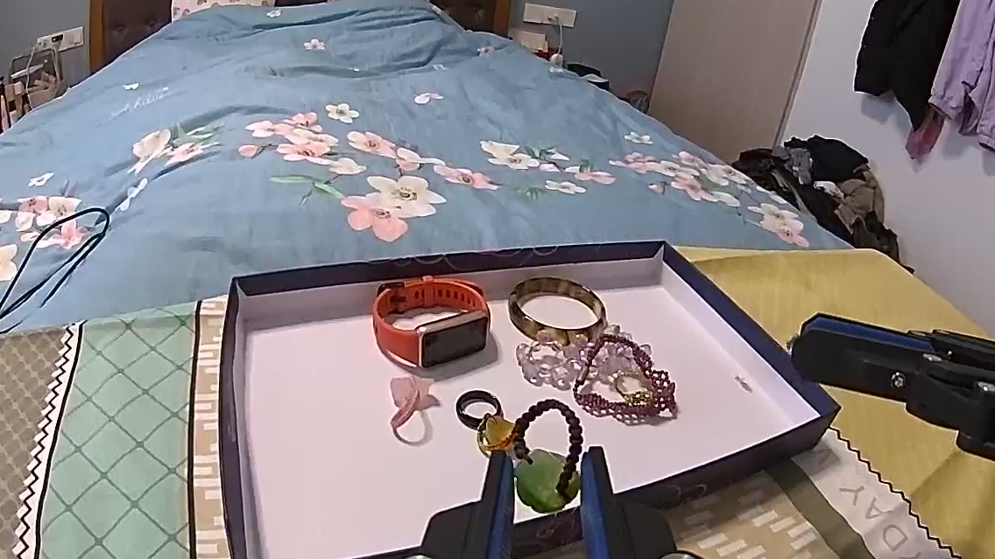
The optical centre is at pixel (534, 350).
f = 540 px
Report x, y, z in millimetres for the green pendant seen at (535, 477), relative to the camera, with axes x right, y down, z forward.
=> (-2, 35, 123)
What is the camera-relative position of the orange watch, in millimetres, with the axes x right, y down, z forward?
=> (-50, 5, 276)
